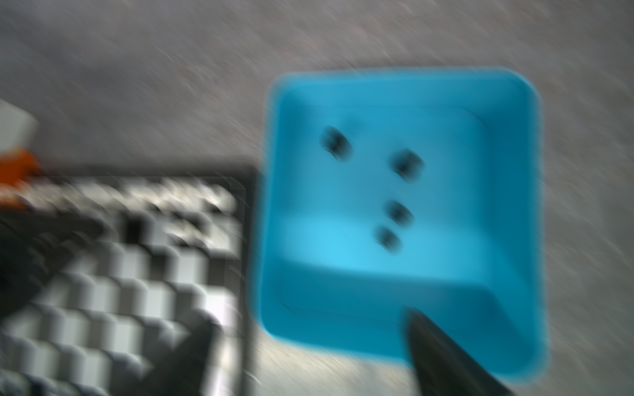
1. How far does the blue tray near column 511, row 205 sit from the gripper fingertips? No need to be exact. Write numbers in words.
seventeen centimetres
